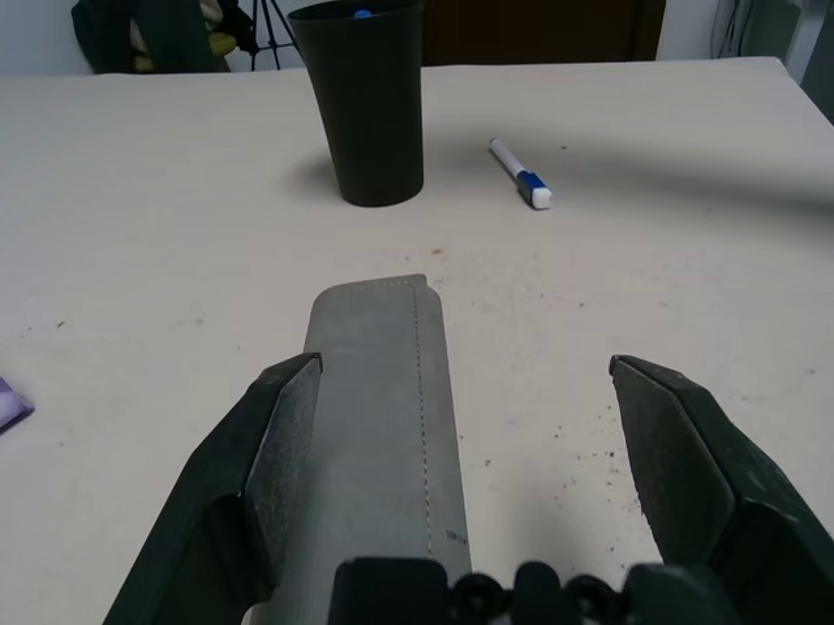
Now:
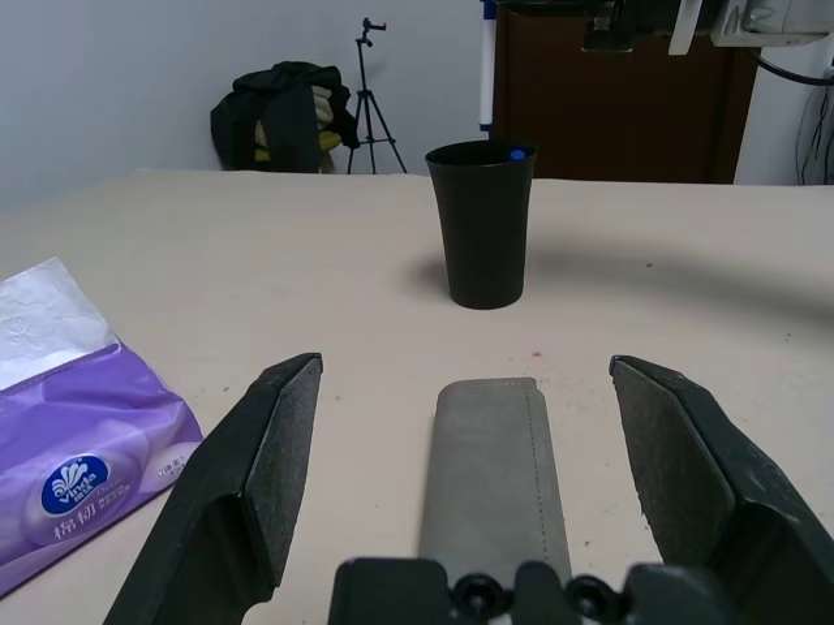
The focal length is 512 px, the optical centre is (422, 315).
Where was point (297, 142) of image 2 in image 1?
[183, 46]
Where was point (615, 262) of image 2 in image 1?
[527, 146]
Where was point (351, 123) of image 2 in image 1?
[247, 23]
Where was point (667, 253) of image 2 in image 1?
[583, 134]
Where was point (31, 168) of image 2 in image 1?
out of view
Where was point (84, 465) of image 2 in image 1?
out of view
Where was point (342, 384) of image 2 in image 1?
[206, 305]
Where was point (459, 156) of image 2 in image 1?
[334, 18]
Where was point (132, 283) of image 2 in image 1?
out of view
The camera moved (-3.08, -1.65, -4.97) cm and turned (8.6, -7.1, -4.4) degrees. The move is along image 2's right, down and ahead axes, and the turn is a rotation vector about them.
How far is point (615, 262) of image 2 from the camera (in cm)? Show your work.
Match in image 1: (527, 146)
Lens distortion: small
Without the rotation = (527, 146) rotated by (-8.6, 7.1, 4.4) degrees = (600, 234)
Shift in y = 234 − 262 = -28 px
Pixels from centre = 234 − 315 = -81 px
Depth = (focal length × move down − pixels from centre × move ahead) / shift = (512 × (-1.65) − (-81) × (-4.97)) / (-28) = (-844.8 − 402.57) / (-28) = -1247.37 / (-28) = 44.5 cm
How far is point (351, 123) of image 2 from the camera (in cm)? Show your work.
Match in image 1: (247, 23)
Lens distortion: small
Without the rotation = (247, 23) rotated by (-8.6, 7.1, 4.4) degrees = (342, 116)
Shift in x = 342 − 351 = -9 px, too small to triangulate
Estimated depth ≈ 179.5 cm
